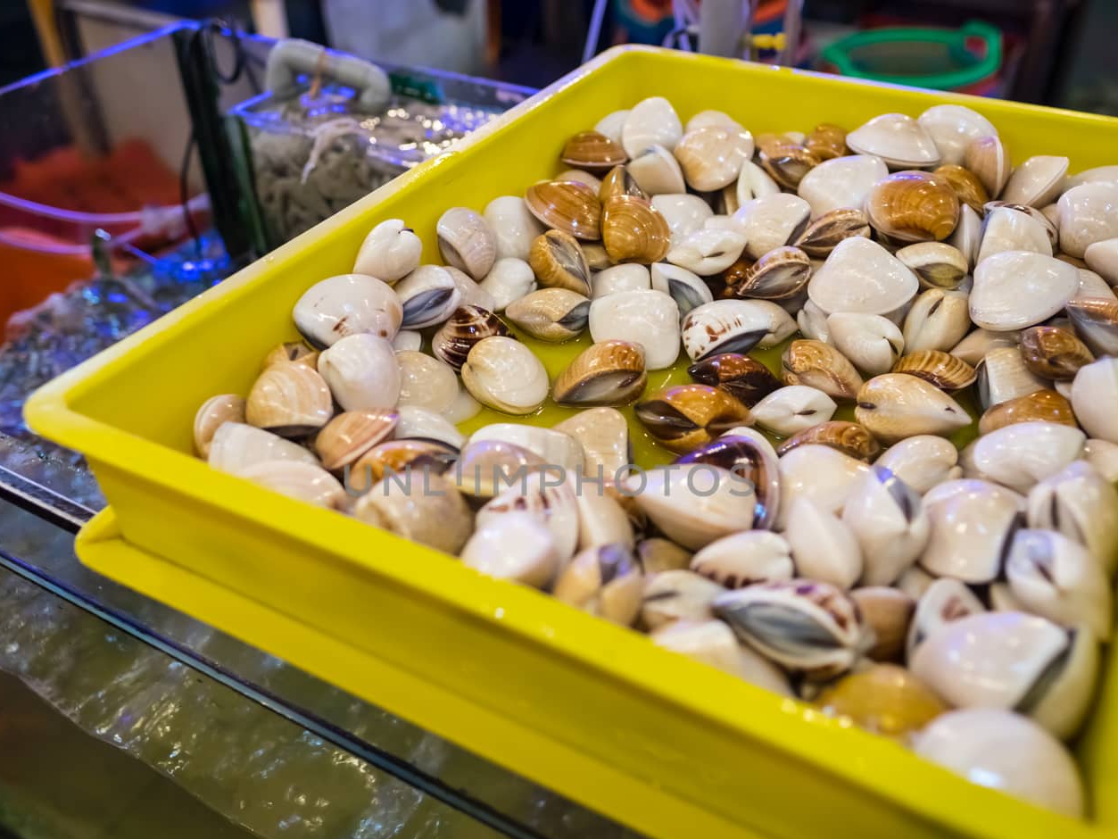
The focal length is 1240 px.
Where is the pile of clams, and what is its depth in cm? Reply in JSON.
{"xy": [793, 426], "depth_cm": 50.8}
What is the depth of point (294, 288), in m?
0.513
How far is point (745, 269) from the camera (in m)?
0.580
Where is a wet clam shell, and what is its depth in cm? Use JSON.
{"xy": [798, 626], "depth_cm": 37.4}
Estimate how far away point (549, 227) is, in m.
0.599
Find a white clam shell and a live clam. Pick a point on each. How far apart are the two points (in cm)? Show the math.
White clam shell: at (1012, 667), depth: about 35.3 cm
Live clam: at (1005, 757), depth: about 32.7 cm
Difference across the image: about 2.3 cm
Depth difference = 35.3 - 32.7 = 2.6 cm
Distance = sqrt(difference across the image^2 + depth difference^2) = sqrt(2.3^2 + 2.6^2) = 3.5 cm
